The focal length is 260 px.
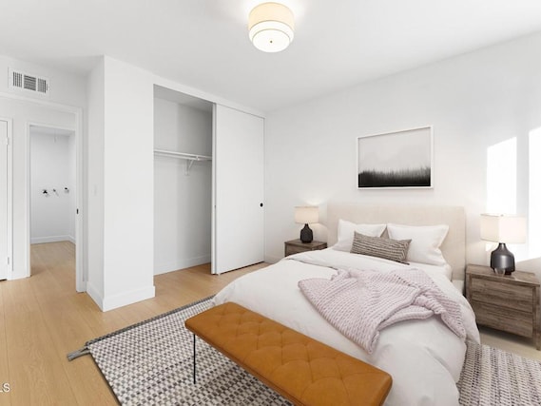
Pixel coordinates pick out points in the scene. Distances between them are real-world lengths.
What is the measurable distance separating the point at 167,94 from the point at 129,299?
2693mm

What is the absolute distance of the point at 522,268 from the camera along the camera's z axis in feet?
7.83

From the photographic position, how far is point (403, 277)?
185 centimetres

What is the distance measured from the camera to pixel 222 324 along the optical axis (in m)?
1.63

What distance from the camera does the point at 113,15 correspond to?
84.3 inches

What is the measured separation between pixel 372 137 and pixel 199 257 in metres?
3.29

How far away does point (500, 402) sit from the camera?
1.50 meters

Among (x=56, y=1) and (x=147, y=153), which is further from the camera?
(x=147, y=153)

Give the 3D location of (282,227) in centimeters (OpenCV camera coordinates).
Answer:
(21, 41, 441)

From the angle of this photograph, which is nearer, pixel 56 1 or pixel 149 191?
pixel 56 1

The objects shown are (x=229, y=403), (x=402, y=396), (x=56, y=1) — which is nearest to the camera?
(x=402, y=396)

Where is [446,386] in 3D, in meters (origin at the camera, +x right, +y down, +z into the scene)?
(0.78, 0.81, 1.16)

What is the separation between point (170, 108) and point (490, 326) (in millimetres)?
4613

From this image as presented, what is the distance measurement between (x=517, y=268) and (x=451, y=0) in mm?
2353

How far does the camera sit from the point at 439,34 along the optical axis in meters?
2.35

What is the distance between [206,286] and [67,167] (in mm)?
5586

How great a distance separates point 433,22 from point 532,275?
2311mm

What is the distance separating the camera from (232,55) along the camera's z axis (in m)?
2.74

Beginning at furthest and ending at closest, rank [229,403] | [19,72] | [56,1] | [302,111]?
[302,111] > [19,72] > [56,1] > [229,403]

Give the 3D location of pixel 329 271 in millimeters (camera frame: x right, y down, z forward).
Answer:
(514, 595, 2294)

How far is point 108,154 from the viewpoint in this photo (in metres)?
2.75

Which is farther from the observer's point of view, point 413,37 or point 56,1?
point 413,37

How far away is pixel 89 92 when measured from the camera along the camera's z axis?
3171 mm
